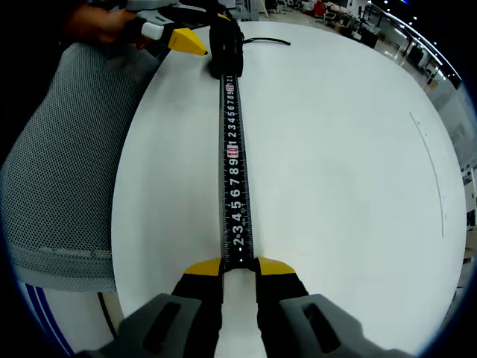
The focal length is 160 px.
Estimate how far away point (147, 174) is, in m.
0.159
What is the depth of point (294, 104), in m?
0.178
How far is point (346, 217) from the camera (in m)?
0.133
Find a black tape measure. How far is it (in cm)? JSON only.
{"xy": [237, 240], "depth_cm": 11.7}
